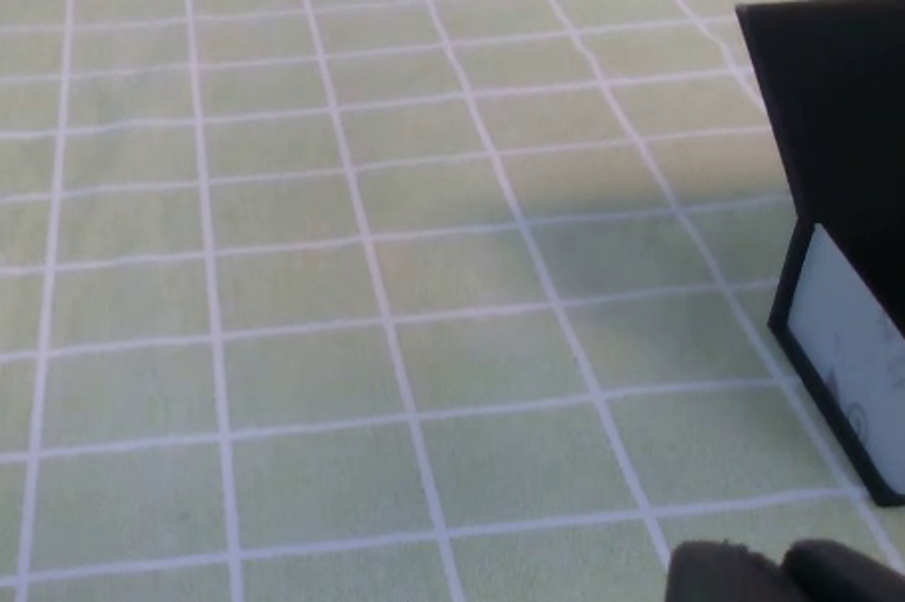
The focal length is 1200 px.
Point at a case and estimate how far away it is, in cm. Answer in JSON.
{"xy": [864, 146], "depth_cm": 29.1}
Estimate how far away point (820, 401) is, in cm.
30.9
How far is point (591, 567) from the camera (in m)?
0.277
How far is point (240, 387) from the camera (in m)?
0.328
